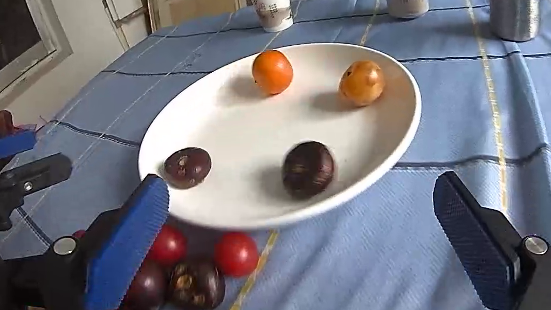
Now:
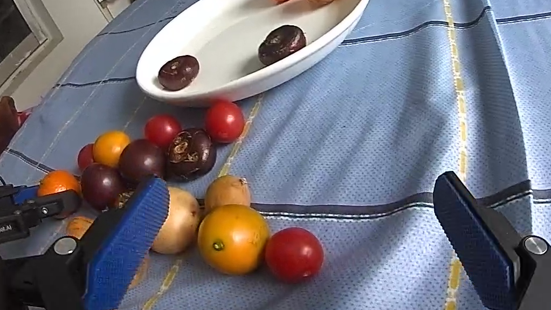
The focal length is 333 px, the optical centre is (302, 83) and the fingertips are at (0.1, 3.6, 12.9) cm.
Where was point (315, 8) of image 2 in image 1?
[347, 110]
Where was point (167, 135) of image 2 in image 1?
[171, 254]
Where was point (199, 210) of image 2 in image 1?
out of view
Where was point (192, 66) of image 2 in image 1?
[203, 164]
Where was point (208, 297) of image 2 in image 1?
out of view
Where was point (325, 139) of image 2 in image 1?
[352, 297]
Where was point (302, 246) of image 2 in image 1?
out of view
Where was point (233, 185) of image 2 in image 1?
out of view
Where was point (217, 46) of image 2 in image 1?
[232, 139]
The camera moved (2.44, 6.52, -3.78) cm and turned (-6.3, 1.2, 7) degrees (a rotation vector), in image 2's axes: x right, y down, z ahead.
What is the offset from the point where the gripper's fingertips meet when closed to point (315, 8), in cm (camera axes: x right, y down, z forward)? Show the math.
Same point in image 1: (347, 110)
Lens distortion: small
Without the rotation = (347, 110) rotated by (6.3, -1.2, -7) degrees = (341, 68)
Shift in y = 68 − 8 = 60 px
Pixels from centre = 68 − 83 = -15 px
Depth = (focal length × move down − pixels from centre × move ahead) ÷ shift = (333 × 6.52 − (-15) × (-3.78)) ÷ 60 = (2171.16 − 56.7) ÷ 60 = 2114.46 ÷ 60 = 35.2 cm
Right of the camera = (x − centre x) × depth ÷ focal length = (315 − 302) × 35.2 ÷ 333 = 1.4 cm
Down from the camera = (y − centre y) × depth ÷ focal length = (8 − 83) × 35.2 ÷ 333 = -7.9 cm
Offset = (right, down, depth) − fingertips = (1.4, -7.9, 35.2) − (0.1, 3.6, 12.9) = (1.3, -11.5, 22.3) cm
Between the fingers? no
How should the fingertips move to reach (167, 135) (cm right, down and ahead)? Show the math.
Same point in image 1: (171, 254)
Lens distortion: too large to triangulate
Depth by eye ≈ 24.4 cm
Right of the camera ≈ -10.6 cm
Down from the camera ≈ 4.1 cm
Offset = (right, down, depth) − fingertips = (-10.6, 4.1, 24.4) − (0.1, 3.6, 12.9) = (-10.7, 0.5, 11.5) cm
Between the fingers? no
